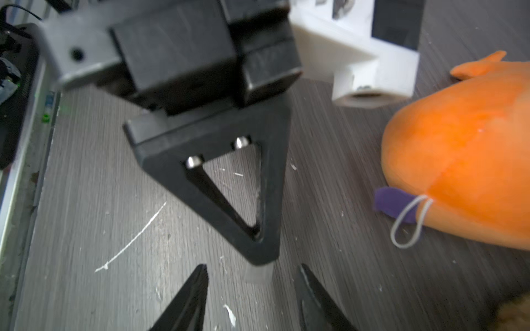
Is the gripper's aim off the cover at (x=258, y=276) by no more than 5 centimeters? Yes or no?
No
Given the gripper's current pointing direction, how far ahead of the fingertips is the cover? Round it.
4 centimeters
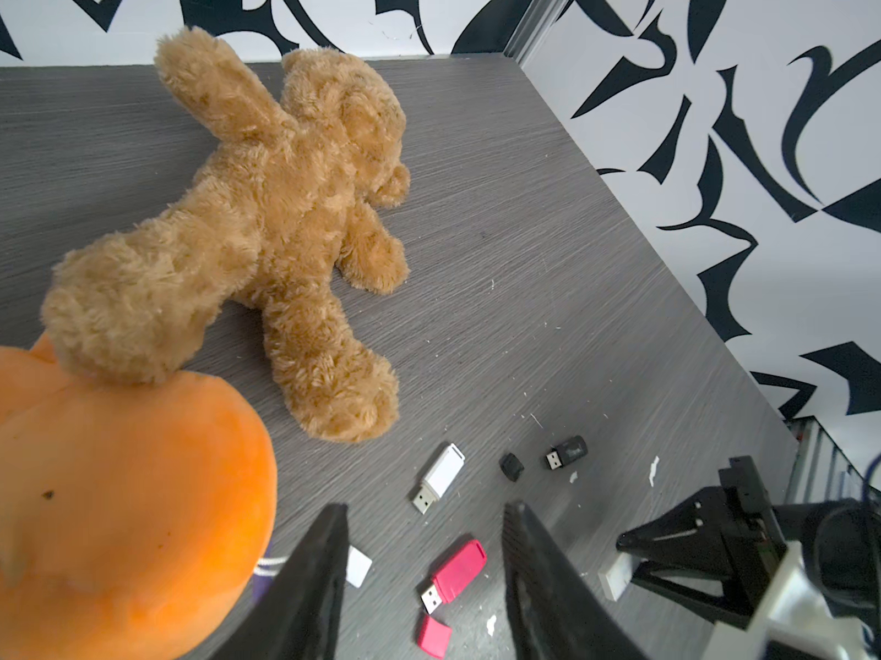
Given the gripper's current pointing direction, how far ahead of the fingertips is the orange plush toy? Round it.
3 centimeters
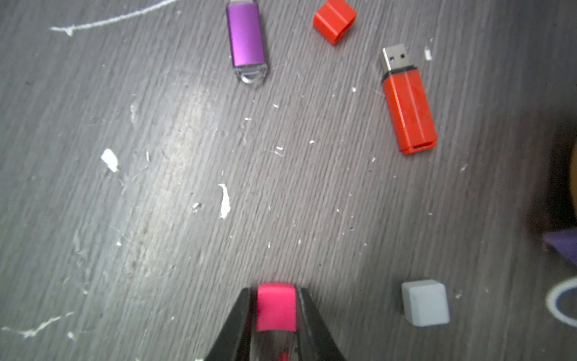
Given the gripper's current pointing direction, how far ahead of the fingertips is the purple metallic USB drive at (x=246, y=41)? Round it.
6 centimeters
